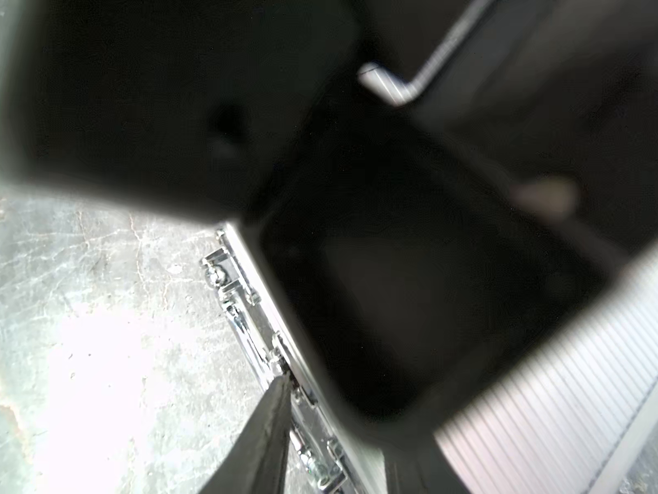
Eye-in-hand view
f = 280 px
### If I'm looking through this camera, how far away is the point at <49, 385> (cm)?
13.2 cm

### please estimate depth for the point at <164, 372>
(in cm)
14.2 cm

### Estimate, in the real 3D scene, the distance from the point at <27, 343> to the point at <156, 295>. (in cm)
5.6 cm

### Which of the point at <266, 387> and the point at <264, 428> is at the greater distance from the camera?
the point at <266, 387>

